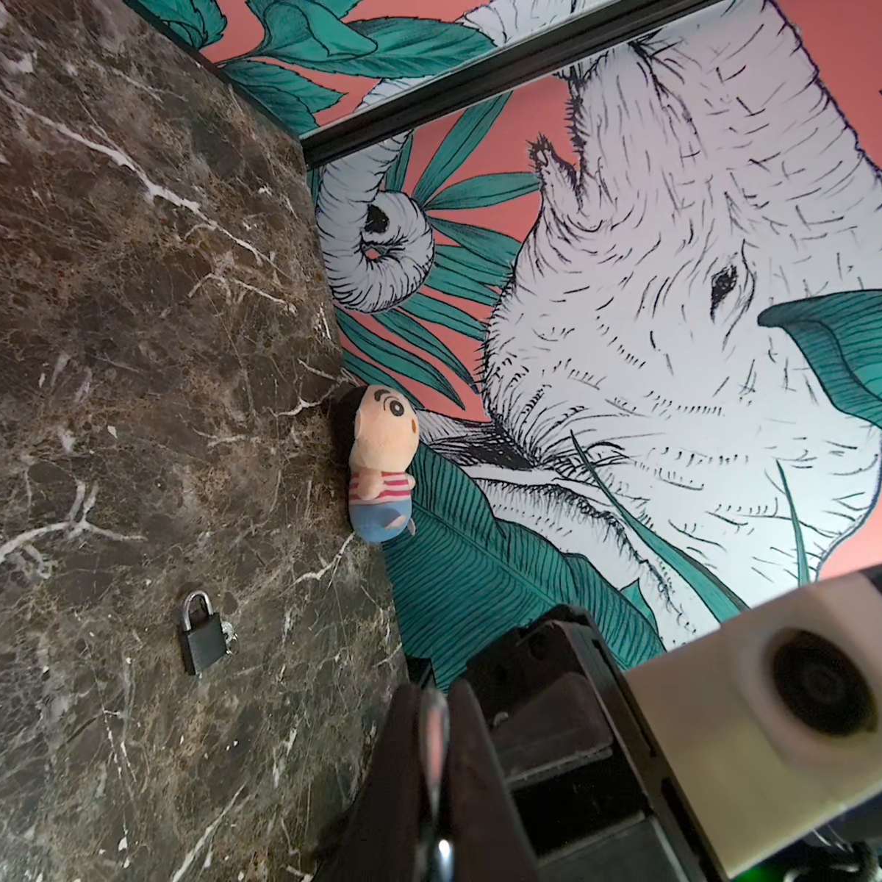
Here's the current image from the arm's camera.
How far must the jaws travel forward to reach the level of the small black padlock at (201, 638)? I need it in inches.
About 7.5 in along the axis.
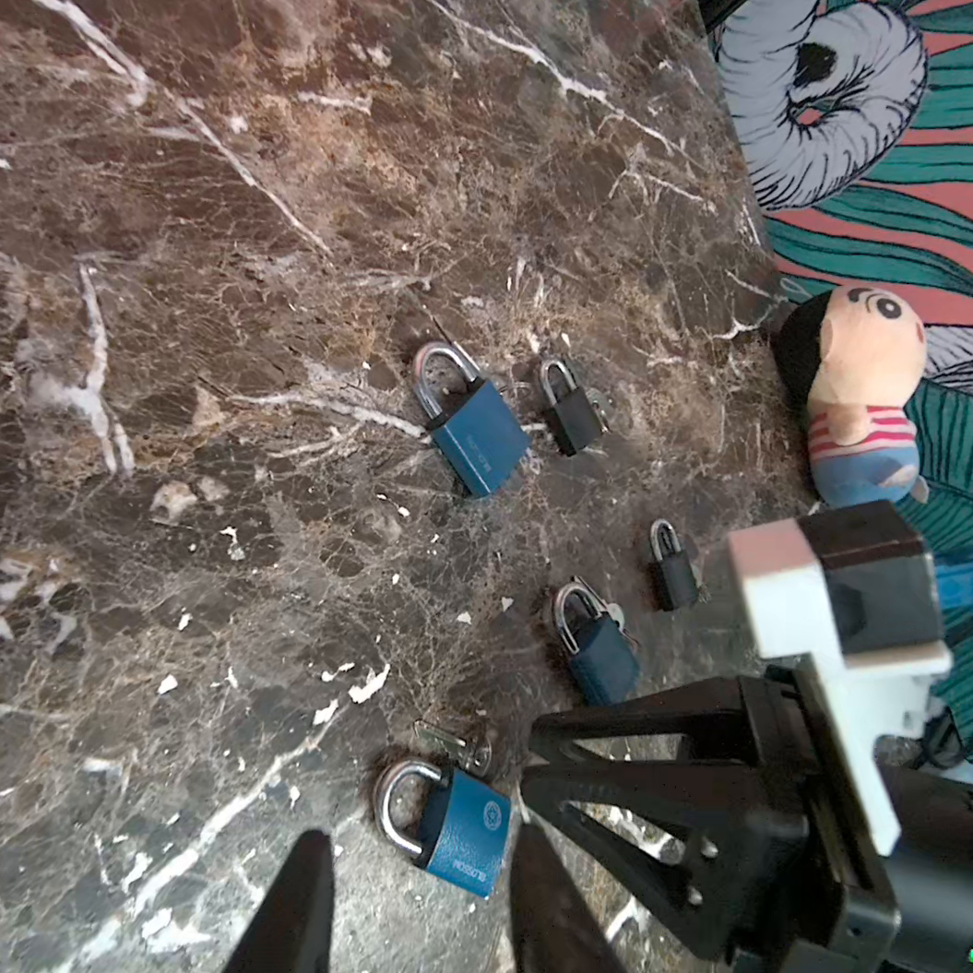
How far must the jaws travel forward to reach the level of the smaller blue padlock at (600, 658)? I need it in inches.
About 7.4 in along the axis.
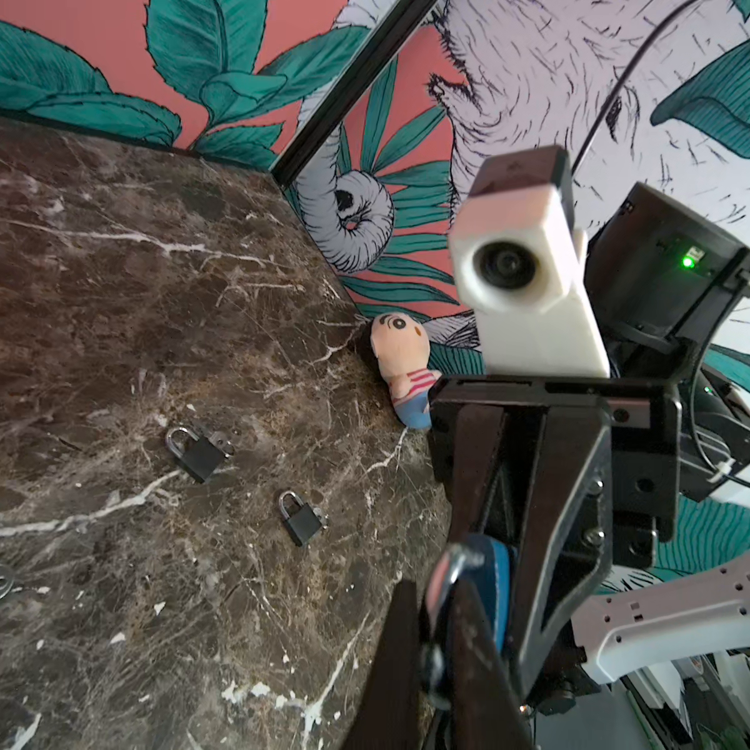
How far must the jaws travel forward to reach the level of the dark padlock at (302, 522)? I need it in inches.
About 9.9 in along the axis.
